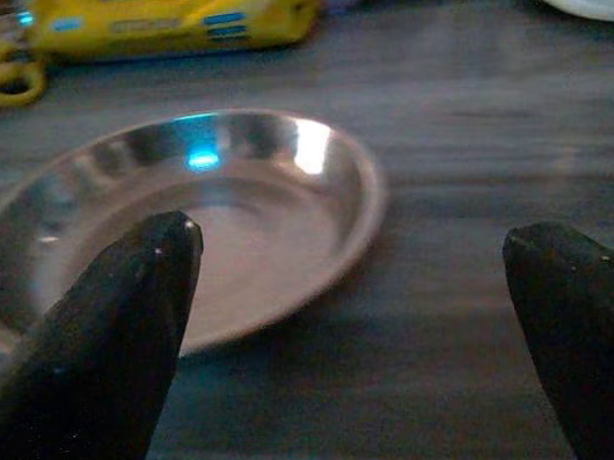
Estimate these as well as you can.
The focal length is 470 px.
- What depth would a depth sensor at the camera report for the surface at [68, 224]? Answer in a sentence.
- The range from the camera to the surface at [68, 224] is 20.0 cm.
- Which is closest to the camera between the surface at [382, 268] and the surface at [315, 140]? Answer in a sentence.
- Of the surface at [382, 268] and the surface at [315, 140], the camera is closer to the surface at [382, 268].
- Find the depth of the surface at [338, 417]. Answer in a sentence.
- Measured from the camera, the surface at [338, 417] is 12.4 cm away.
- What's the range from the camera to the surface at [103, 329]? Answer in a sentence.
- The image puts the surface at [103, 329] at a depth of 6.2 cm.
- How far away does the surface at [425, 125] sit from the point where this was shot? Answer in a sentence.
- The camera's distance to the surface at [425, 125] comes out to 24.6 cm.
